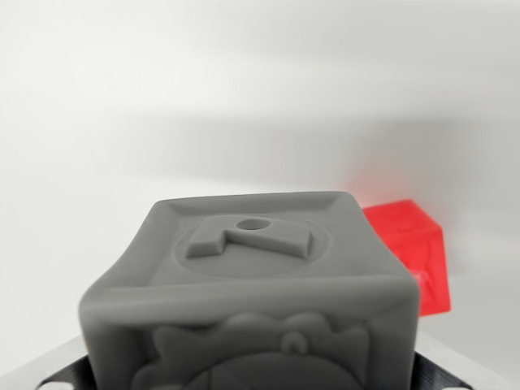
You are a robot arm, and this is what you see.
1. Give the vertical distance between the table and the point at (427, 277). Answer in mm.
52 mm.
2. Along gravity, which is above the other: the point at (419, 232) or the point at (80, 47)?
The point at (419, 232).
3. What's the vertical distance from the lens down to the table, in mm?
266 mm.
